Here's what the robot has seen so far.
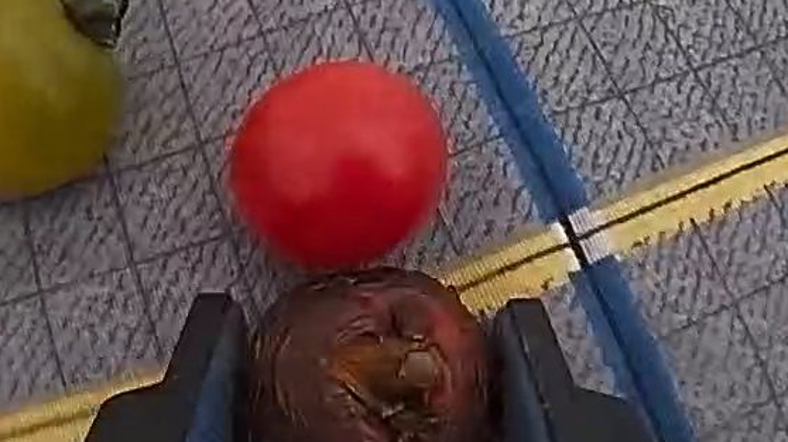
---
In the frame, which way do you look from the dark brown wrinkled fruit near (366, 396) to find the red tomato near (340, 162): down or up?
up
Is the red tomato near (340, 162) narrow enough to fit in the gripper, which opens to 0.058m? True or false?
True.
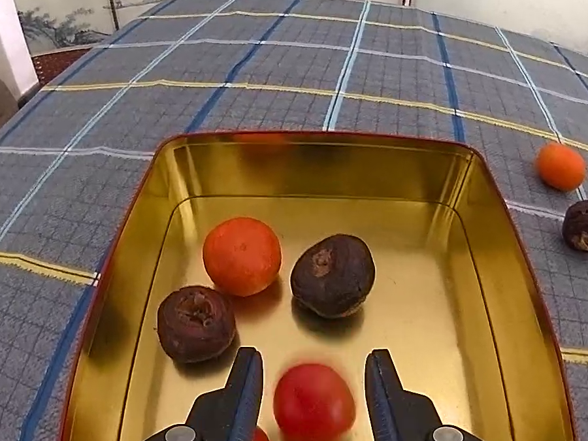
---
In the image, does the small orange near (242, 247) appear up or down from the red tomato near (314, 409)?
up
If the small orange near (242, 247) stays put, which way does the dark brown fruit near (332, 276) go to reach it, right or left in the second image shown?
left
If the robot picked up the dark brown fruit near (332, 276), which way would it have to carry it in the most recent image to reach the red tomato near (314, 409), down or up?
down
